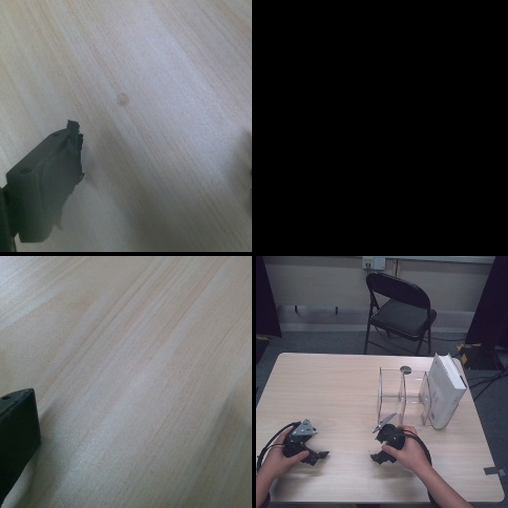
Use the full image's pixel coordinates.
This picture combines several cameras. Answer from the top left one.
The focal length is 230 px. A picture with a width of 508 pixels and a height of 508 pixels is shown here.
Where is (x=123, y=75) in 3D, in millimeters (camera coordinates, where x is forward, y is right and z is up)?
(114, -1, 25)

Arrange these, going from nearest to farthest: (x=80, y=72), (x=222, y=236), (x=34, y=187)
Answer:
(x=34, y=187) < (x=222, y=236) < (x=80, y=72)

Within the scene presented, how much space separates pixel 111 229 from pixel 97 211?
0.034 feet

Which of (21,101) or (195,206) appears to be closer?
(195,206)

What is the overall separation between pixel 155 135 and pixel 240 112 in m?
0.041

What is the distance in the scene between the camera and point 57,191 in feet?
0.247

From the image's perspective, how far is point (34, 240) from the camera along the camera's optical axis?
0.221 feet

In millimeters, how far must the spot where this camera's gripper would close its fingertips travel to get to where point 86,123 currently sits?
39

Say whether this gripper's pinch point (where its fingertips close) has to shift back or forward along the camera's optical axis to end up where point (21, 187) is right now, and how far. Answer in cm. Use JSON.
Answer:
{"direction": "back", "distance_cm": 4.7}

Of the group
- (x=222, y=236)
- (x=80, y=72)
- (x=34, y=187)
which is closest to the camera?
(x=34, y=187)

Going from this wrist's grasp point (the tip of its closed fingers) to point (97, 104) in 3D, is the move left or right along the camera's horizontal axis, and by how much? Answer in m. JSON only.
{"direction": "left", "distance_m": 0.033}

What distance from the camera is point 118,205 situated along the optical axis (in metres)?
0.104

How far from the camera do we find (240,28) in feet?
0.355

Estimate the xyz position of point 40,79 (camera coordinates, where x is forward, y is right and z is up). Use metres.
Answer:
(0.121, -0.043, 0.024)

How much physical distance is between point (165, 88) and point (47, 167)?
2.57 inches

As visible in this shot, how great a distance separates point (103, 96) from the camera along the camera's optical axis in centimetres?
11.4

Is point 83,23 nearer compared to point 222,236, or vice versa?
point 222,236

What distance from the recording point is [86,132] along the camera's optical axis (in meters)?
0.112

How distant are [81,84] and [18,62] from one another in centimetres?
3.7

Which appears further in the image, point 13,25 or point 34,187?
point 13,25

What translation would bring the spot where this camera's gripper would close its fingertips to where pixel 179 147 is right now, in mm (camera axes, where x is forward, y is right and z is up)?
(-7, 5, -4)

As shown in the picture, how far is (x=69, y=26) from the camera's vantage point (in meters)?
0.123

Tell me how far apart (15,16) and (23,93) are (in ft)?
0.149

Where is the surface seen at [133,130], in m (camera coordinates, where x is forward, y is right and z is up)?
(0.109, 0.004, -0.002)

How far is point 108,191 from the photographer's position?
0.106m

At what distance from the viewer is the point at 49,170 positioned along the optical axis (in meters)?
0.071

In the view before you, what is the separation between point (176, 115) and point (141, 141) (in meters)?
0.021
